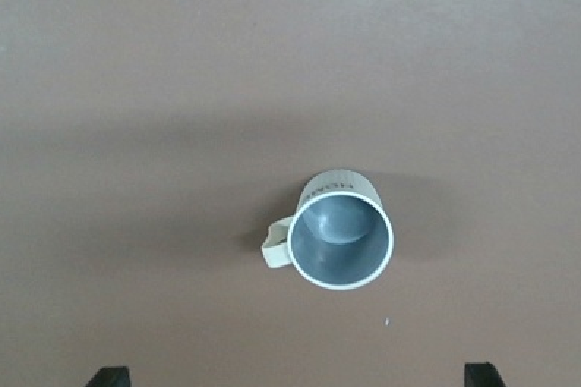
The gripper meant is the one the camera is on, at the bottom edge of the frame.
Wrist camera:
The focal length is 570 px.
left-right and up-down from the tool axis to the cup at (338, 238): 0.6 inches right, 2.1 inches down.
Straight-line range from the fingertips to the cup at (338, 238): 14.9 inches.
